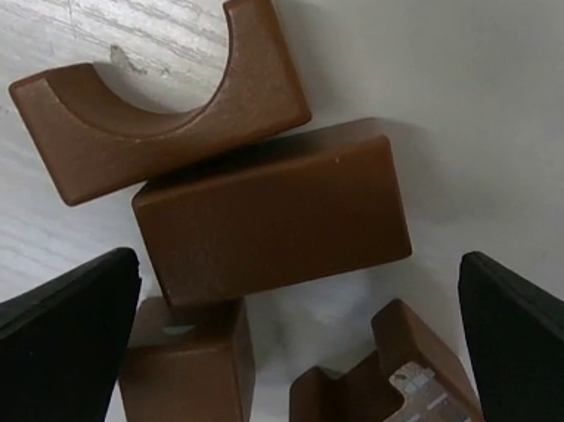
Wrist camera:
Which horizontal direction does the arch block seen at <174, 145> take toward the rectangular block seen at <273, 214> in this image, right or left? -> right
Which lateral direction should the end effector move to line up with the small cube seen at <188, 372>? -> left
Relative to where the rectangular block seen at <273, 214> is in the frame, is the arch block seen at <174, 145> up or down? -> up
